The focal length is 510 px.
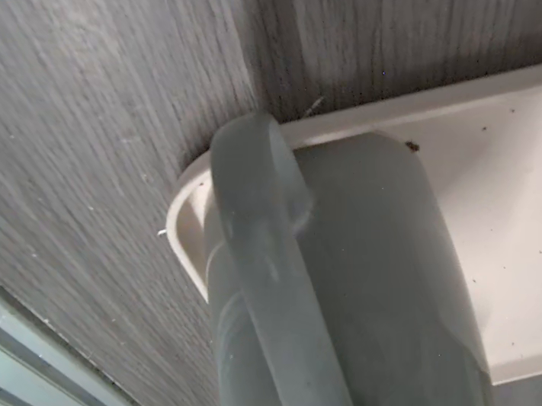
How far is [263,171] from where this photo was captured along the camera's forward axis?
10.8 centimetres

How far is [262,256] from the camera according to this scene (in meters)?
0.11

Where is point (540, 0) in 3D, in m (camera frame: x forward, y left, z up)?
(0.129, -0.073, 0.051)

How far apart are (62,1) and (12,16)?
0.01m

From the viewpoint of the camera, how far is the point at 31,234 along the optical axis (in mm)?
180

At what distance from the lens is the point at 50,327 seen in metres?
0.23

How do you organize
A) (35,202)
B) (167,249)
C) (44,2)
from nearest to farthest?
(44,2) < (35,202) < (167,249)

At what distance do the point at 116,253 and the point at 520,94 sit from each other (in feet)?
0.48

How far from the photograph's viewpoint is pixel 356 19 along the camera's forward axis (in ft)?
0.42

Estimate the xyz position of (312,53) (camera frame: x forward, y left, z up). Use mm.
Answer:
(134, -12, 38)

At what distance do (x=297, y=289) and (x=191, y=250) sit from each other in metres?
0.08

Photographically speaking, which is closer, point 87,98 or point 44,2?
point 44,2

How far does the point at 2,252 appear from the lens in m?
0.18

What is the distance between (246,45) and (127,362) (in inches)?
7.49

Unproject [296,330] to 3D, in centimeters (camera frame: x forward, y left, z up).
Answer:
(10.6, -0.6, -2.4)

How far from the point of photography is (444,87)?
0.14 metres

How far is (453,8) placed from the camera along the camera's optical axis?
128mm

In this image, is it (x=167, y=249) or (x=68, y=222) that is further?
(x=167, y=249)

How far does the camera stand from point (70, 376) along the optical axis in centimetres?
27.0

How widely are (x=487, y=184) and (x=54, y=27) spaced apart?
0.15m

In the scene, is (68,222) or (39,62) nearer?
(39,62)

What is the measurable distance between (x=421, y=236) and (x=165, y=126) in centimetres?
7.7

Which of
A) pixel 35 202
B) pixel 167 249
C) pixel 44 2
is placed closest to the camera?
pixel 44 2
